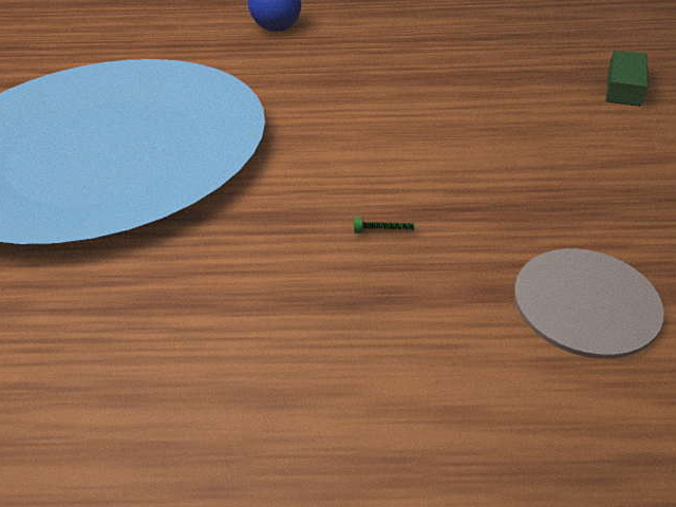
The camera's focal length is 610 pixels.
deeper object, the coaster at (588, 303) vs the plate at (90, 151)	the plate
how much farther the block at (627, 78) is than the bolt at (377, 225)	10 cm
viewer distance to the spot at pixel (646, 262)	38 cm
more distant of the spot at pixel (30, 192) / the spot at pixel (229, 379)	the spot at pixel (30, 192)
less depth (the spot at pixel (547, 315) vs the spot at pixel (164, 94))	the spot at pixel (547, 315)
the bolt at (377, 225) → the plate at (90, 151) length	25 cm
